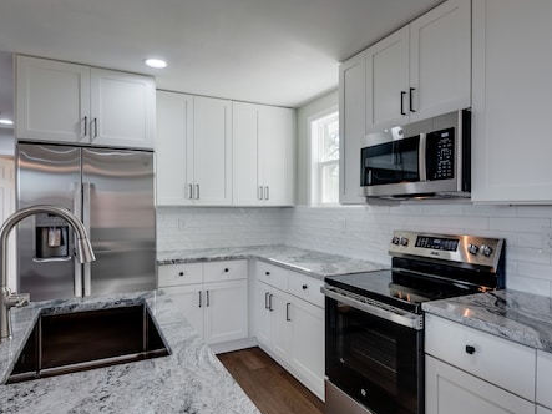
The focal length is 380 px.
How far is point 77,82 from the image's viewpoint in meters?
2.70

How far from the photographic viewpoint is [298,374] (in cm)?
284

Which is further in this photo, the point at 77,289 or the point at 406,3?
the point at 77,289

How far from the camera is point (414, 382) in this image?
1.74 m

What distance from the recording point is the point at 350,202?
269cm

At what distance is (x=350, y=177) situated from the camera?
2.64 metres

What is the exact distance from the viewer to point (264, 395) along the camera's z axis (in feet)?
8.87

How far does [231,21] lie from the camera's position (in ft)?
6.87

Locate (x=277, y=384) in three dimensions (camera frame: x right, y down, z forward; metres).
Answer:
(0.01, 1.31, 2.86)

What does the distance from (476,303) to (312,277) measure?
1.09 m

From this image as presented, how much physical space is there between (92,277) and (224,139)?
1658 millimetres

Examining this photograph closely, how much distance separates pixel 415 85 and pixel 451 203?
755 millimetres

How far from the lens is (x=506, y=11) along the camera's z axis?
164 cm

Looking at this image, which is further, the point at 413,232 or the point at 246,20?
the point at 413,232

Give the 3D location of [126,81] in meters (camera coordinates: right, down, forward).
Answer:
(-1.15, -0.96, 2.87)

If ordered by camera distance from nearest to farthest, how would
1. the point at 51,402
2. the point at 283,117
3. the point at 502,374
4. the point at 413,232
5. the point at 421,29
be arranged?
the point at 51,402 < the point at 502,374 < the point at 421,29 < the point at 413,232 < the point at 283,117

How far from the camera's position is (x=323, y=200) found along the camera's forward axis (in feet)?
12.0

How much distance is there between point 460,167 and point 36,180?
2656 millimetres

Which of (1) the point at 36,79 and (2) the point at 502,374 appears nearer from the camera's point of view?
(2) the point at 502,374

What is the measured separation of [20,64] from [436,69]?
8.59ft

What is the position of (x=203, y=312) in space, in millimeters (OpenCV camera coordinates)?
(-618, 894, 3265)

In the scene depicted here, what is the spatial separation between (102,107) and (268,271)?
5.93 feet

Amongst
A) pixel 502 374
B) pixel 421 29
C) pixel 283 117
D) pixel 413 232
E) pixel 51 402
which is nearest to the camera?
pixel 51 402
